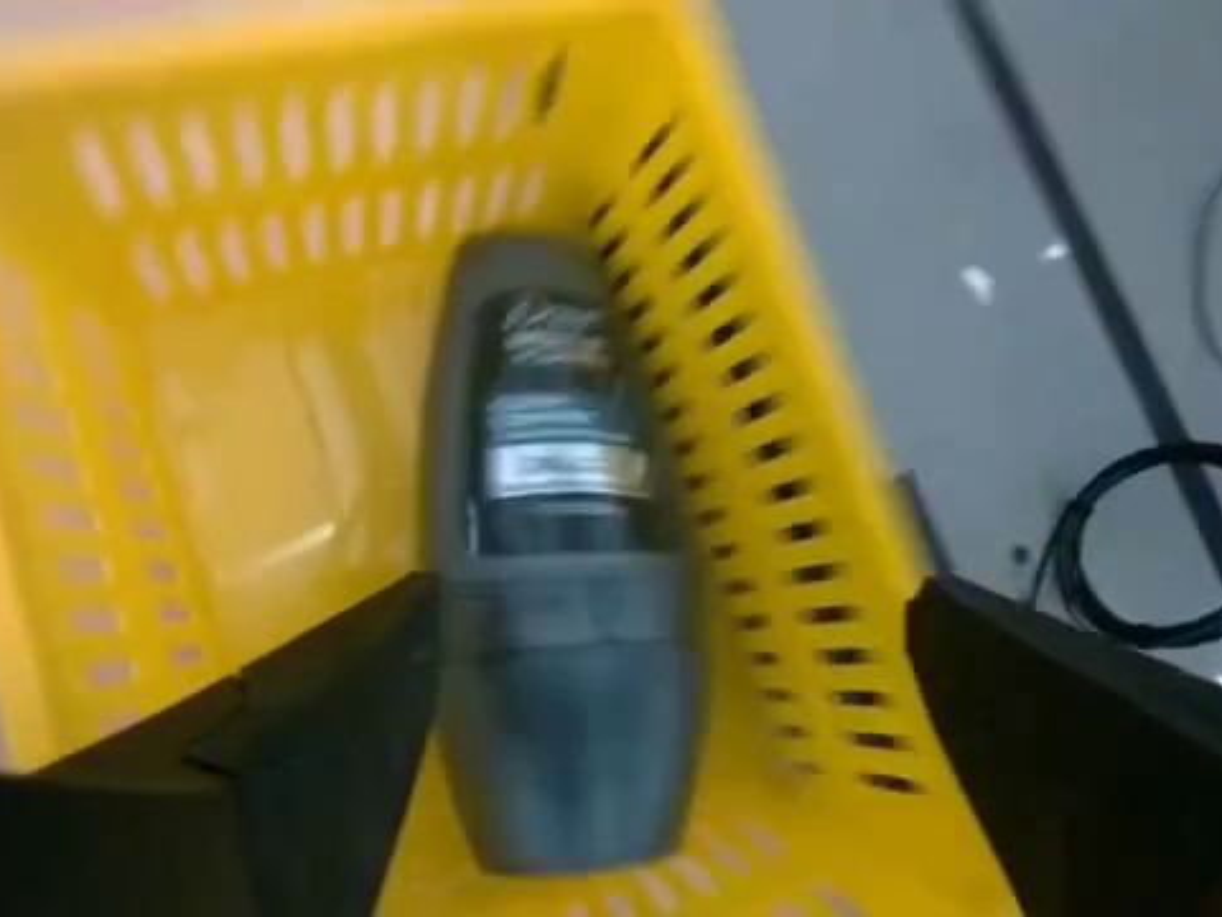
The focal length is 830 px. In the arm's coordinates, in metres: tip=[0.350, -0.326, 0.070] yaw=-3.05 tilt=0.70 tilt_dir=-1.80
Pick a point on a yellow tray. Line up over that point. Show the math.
Yellow tray: pixel (77, 357)
Going straight down, the gripper lands at: (648, 614)
Offset right in the picture ≈ -0.082 m
Offset up in the picture ≈ 0.036 m
Picture right, in the arm's axes = (cos(yaw), sin(yaw)) = (cos(-3.05), sin(-3.05)) = (-0.996, -0.091)
Picture up, in the arm's axes = (-sin(yaw), cos(yaw)) = (0.091, -0.996)
Move = offset right × picture right + offset up × picture up = -0.082 × (-0.996, -0.091) + 0.036 × (0.091, -0.996) = (0.085, -0.028) m
Goal = tip + move = (0.350, -0.326) + (0.085, -0.028) = (0.435, -0.354) m
Distance to move = √(0.085² + (-0.028)²) = 0.089 m
Lined up before moving (within 0.02 m)? 0.089 ≥ 0.02, so no
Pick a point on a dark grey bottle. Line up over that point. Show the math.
Dark grey bottle: pixel (548, 510)
Going straight down, the gripper lands at: (648, 614)
Offset right in the picture ≈ -0.015 m
Offset up in the picture ≈ 0.014 m
Picture right, in the arm's axes = (cos(yaw), sin(yaw)) = (cos(-3.05), sin(-3.05)) = (-0.996, -0.091)
Picture up, in the arm's axes = (-sin(yaw), cos(yaw)) = (0.091, -0.996)
Move = offset right × picture right + offset up × picture up = -0.015 × (-0.996, -0.091) + 0.014 × (0.091, -0.996) = (0.016, -0.013) m
Goal = tip + move = (0.350, -0.326) + (0.016, -0.013) = (0.366, -0.339) m
Distance to move = √(0.016² + (-0.013)²) = 0.021 m
Lined up before moving (within 0.02 m)? 0.021 ≥ 0.02, so no
